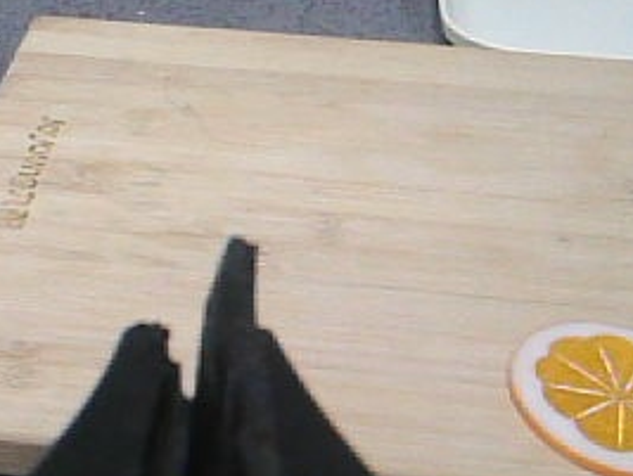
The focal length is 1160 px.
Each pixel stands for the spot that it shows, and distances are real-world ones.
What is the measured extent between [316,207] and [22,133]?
0.111m

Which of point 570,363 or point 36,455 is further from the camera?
point 570,363

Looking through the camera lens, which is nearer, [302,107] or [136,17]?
[302,107]

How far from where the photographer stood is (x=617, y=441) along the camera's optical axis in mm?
312

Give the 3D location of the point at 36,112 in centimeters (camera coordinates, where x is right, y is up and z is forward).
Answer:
(-10.4, 4.7, 42.4)

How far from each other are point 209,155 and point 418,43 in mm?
159

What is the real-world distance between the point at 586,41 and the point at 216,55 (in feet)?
0.588

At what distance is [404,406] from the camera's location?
0.321 metres

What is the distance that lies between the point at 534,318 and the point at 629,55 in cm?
22.1

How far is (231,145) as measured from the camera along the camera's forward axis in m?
0.418

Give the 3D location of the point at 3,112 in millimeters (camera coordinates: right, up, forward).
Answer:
(-116, 46, 422)

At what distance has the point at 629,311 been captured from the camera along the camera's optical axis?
36.1 cm

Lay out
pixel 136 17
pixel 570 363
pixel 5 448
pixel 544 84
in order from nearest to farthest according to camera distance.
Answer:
pixel 5 448 < pixel 570 363 < pixel 544 84 < pixel 136 17

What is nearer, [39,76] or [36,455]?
[36,455]

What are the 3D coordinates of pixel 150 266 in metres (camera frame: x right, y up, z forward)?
(-0.051, -0.009, 0.358)

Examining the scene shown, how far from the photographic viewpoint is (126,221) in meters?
0.374

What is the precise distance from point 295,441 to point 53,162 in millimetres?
320

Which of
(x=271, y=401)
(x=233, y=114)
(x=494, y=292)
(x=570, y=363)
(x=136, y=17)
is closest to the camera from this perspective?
(x=271, y=401)

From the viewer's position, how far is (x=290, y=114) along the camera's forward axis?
1.436 ft

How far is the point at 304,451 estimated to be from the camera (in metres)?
0.094

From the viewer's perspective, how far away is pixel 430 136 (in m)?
0.433

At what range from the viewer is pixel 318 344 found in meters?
0.337
